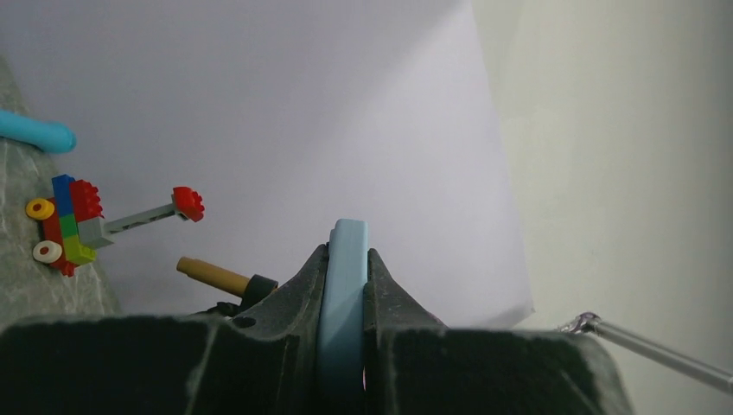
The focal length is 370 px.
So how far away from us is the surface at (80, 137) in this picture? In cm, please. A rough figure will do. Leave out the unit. 63
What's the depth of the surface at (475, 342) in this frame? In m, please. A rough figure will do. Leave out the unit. 0.03
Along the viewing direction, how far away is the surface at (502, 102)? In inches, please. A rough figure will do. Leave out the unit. 37
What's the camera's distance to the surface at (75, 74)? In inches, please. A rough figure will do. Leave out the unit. 25
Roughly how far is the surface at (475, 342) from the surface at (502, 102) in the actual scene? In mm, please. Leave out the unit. 996
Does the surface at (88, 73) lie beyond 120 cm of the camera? No
